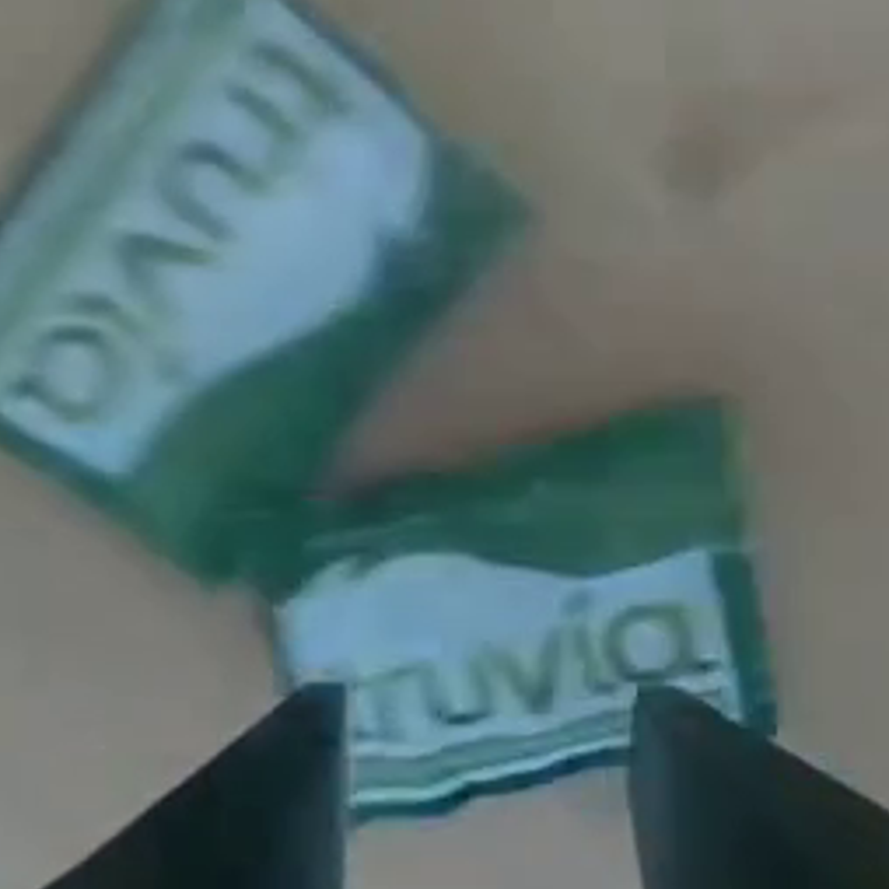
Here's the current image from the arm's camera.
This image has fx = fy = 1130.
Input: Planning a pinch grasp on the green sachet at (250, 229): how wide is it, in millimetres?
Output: 37 mm
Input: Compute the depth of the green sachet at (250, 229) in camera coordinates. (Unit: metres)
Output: 0.100 m
